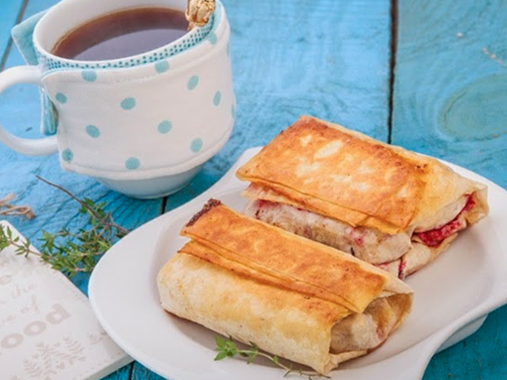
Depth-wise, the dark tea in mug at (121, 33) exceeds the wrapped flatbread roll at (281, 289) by 108 millimetres.
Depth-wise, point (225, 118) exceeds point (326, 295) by 121 millimetres.
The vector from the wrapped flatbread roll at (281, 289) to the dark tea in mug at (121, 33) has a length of 185 millimetres.
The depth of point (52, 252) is 699 millimetres.
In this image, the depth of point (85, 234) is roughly 692 millimetres.
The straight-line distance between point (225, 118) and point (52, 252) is 114 millimetres.
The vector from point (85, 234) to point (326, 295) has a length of 159 millimetres.
